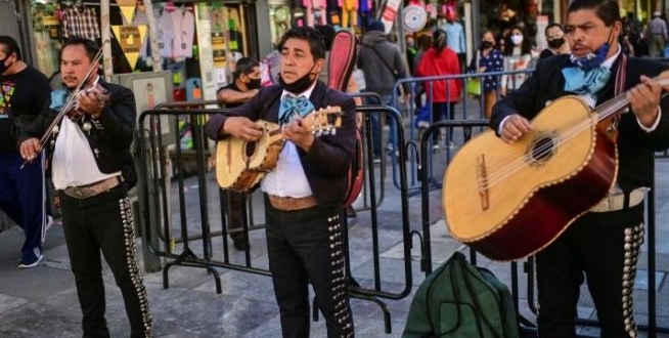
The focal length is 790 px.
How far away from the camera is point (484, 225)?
3084 millimetres

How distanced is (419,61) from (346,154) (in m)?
8.40

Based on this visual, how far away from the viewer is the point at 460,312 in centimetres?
359

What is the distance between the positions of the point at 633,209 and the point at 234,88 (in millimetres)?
4151

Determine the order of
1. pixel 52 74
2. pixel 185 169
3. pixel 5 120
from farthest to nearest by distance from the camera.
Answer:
pixel 185 169
pixel 52 74
pixel 5 120

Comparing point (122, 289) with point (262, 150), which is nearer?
point (262, 150)

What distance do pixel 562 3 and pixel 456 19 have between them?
6871mm

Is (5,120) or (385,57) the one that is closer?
(5,120)

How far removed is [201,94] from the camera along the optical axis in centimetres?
1038

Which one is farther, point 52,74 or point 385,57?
point 385,57

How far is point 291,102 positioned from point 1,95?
3.70 meters

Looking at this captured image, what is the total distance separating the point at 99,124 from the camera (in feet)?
13.0

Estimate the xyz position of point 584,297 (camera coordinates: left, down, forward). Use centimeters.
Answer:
(-156, 80, 491)

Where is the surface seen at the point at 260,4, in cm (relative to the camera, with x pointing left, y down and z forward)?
(105, -233, 1116)

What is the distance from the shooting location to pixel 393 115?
4.43 meters

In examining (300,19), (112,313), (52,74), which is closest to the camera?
(112,313)

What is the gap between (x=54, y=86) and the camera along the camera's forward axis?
27.3ft

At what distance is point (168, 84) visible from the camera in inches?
237

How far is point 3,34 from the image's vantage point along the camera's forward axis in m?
7.68

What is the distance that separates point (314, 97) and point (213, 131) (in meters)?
0.55

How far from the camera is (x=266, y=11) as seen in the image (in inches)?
444

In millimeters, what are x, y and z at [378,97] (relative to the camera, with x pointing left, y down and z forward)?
(-422, -675, 7449)

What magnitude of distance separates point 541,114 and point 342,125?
840 millimetres
